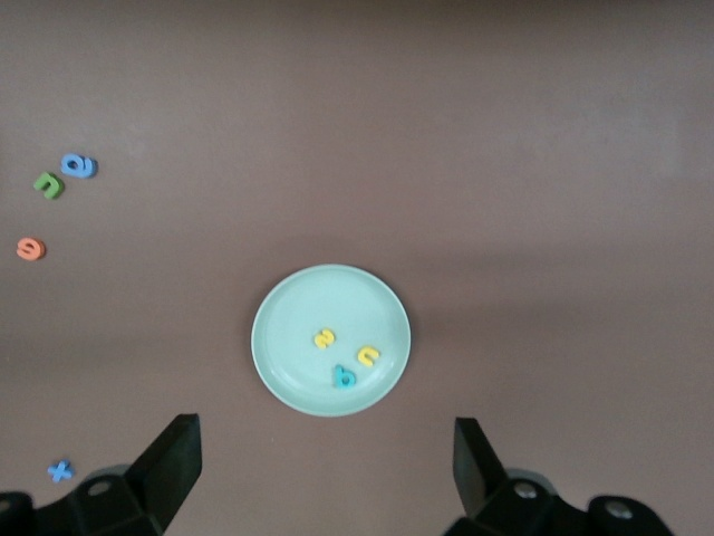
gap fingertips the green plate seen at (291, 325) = 396 mm
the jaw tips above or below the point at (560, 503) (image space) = above
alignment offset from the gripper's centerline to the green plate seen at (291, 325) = left 73 mm / down 56 mm
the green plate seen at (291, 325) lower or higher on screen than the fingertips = higher
